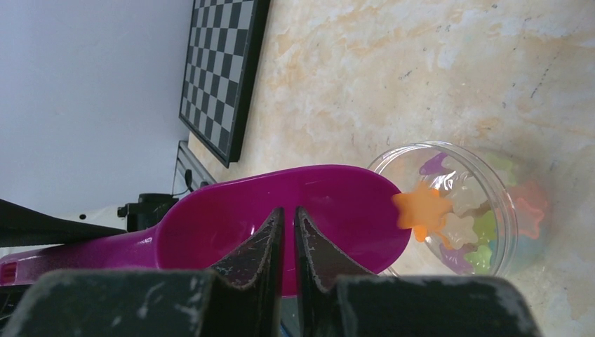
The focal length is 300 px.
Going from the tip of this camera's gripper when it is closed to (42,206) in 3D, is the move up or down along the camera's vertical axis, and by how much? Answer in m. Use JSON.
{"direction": "down", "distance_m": 0.055}

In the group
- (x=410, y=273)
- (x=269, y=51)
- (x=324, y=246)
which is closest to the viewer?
(x=324, y=246)

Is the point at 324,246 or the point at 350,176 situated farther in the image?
the point at 350,176

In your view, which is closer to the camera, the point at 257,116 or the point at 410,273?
the point at 410,273

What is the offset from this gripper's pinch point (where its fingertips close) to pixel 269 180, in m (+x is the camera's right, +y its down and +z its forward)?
(-0.011, -0.016, 0.006)

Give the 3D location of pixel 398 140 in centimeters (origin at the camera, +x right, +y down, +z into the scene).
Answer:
(7.8, -2.3, 23.4)

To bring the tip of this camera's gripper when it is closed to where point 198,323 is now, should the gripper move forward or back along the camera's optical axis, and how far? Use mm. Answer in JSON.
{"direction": "back", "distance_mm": 116}

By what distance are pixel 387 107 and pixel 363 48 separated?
0.062 m

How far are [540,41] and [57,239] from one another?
0.274 meters

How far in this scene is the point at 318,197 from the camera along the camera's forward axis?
0.154m

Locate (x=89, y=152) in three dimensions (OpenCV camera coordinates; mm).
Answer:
(-437, -39, 631)

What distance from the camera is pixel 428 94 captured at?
0.703 ft

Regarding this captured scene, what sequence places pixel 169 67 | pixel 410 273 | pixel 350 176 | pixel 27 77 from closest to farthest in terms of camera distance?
pixel 350 176 < pixel 410 273 < pixel 27 77 < pixel 169 67

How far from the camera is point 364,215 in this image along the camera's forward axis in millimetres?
155

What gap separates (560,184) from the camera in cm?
15.4

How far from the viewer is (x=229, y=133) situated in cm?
44.5

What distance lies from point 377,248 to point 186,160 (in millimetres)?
596

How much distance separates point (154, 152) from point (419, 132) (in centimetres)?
64.2

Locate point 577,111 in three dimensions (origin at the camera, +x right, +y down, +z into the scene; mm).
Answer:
(139, -30, 149)

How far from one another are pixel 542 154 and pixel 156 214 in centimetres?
41.5

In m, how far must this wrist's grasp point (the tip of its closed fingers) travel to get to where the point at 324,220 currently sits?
0.019

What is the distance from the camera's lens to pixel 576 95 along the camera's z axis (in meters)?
0.150

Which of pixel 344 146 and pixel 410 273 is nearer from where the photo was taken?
pixel 410 273

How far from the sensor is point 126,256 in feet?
0.486

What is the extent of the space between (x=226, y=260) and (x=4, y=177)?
2.376ft

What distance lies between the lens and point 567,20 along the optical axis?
0.153 m

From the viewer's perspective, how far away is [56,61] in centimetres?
54.7
